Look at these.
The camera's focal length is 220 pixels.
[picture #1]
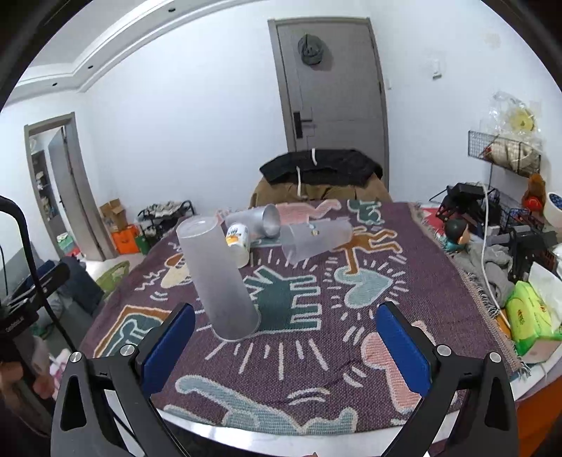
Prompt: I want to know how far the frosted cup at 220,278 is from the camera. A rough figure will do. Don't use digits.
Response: twenty-six centimetres

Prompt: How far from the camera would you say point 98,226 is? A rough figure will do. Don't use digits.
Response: two hundred one centimetres

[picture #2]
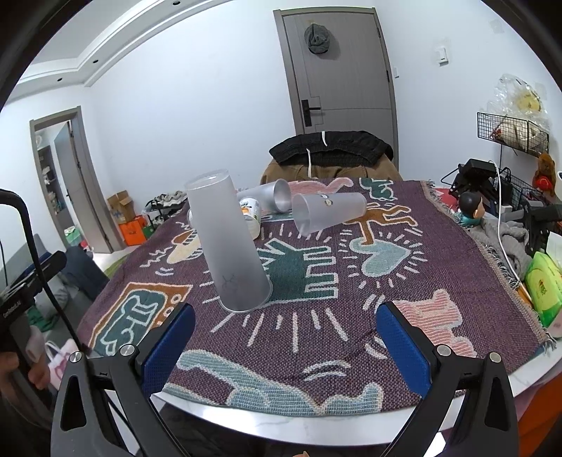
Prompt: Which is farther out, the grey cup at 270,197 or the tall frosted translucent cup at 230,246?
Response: the grey cup

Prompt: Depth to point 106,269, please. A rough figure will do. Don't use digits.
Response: one hundred ninety-seven centimetres

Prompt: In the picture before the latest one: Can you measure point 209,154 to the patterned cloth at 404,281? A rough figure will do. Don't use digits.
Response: one hundred eighty-nine centimetres

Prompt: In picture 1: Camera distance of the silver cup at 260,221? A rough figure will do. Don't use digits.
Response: fifty-four centimetres

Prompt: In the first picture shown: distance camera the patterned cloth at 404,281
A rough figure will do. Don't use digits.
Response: thirty-six centimetres

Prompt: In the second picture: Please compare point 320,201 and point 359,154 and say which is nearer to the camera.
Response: point 320,201

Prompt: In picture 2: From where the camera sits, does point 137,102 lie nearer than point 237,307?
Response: no

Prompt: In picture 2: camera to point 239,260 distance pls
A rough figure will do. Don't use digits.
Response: twenty-six centimetres

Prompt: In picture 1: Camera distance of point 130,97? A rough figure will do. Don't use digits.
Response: one hundred forty-three centimetres

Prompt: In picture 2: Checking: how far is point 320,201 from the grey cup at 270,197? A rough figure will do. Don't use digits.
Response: fifteen centimetres

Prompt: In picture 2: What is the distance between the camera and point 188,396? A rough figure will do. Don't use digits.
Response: eighteen centimetres

